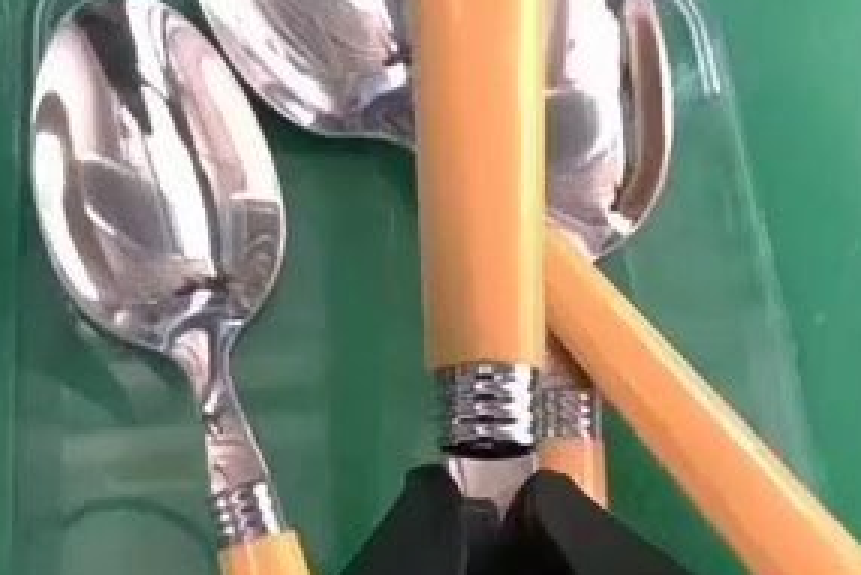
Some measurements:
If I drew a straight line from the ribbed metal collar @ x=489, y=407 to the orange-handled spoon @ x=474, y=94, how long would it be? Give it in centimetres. approx. 3.4 cm
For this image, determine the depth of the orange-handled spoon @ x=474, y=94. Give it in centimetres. approx. 10.6 cm
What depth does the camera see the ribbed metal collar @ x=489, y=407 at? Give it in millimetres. approx. 103 mm
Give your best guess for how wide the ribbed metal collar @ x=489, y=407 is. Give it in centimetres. approx. 1.1 cm
